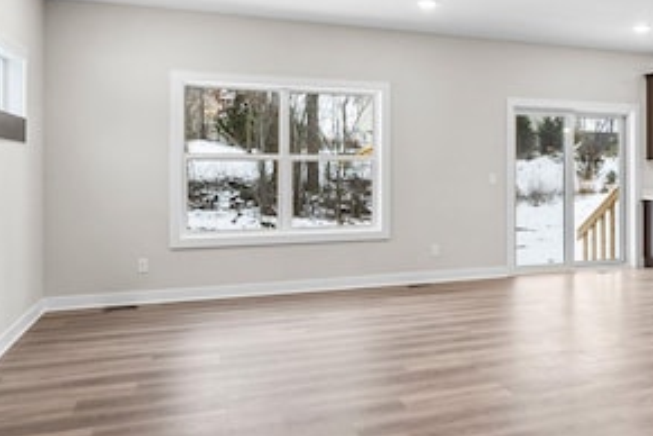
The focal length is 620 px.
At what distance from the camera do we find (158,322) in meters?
5.18

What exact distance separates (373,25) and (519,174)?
2426 mm

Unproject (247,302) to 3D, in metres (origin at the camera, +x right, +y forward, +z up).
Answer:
(-0.65, 5.81, -0.73)

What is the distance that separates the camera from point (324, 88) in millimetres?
6113

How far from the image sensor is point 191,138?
5.98 m

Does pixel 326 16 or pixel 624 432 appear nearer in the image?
pixel 624 432

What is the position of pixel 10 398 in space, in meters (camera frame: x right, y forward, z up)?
(-1.61, 3.62, -0.92)

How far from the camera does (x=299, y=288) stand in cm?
618

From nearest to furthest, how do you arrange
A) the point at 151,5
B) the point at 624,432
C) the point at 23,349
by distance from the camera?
the point at 624,432
the point at 23,349
the point at 151,5

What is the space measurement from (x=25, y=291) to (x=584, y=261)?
5.78 m

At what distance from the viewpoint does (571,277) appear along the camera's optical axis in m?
6.69

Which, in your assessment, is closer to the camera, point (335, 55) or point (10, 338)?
point (10, 338)

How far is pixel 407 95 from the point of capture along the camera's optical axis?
6.34 metres

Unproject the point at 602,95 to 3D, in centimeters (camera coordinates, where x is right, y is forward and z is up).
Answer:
(338, 705, 149)

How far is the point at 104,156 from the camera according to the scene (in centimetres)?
571

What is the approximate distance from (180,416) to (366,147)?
372 centimetres

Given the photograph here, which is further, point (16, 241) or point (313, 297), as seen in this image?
point (313, 297)

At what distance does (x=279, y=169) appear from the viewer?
243 inches

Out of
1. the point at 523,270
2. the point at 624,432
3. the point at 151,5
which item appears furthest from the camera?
the point at 523,270

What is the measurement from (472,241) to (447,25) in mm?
2326

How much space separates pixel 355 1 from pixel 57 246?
327 cm

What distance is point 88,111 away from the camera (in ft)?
18.5

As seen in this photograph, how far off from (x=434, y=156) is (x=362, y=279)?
4.90ft
